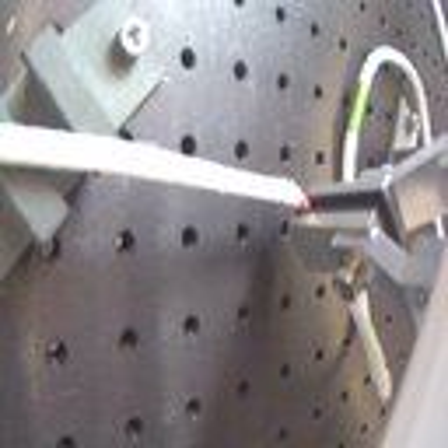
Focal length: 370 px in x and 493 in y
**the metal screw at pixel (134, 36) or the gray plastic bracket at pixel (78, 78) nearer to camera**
The gray plastic bracket.

